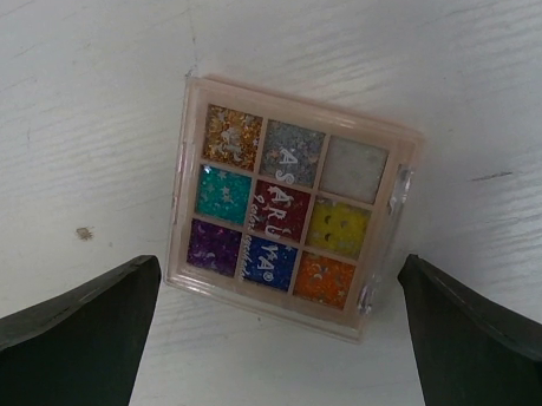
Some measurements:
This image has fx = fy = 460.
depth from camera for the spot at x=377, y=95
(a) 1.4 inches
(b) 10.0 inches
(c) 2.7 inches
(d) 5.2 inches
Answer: (d) 5.2 inches
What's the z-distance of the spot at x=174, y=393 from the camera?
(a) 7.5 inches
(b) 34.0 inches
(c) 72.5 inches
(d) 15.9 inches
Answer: (a) 7.5 inches
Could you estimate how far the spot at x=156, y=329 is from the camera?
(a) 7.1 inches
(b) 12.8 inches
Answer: (a) 7.1 inches
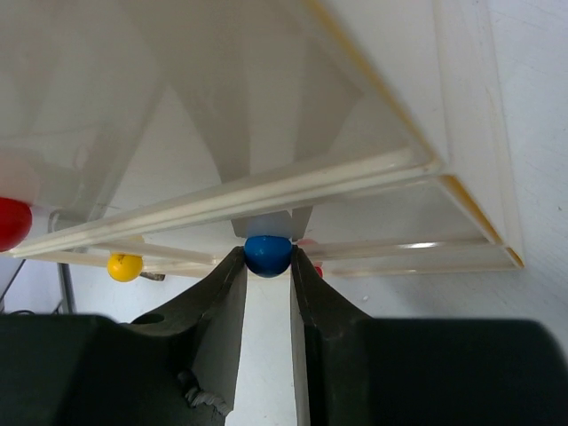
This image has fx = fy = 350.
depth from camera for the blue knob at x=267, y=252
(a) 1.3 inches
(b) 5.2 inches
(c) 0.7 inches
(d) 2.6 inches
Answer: (b) 5.2 inches
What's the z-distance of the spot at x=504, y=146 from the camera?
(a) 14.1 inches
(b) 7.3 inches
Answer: (b) 7.3 inches
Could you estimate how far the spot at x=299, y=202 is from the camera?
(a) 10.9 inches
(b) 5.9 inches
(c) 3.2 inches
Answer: (c) 3.2 inches
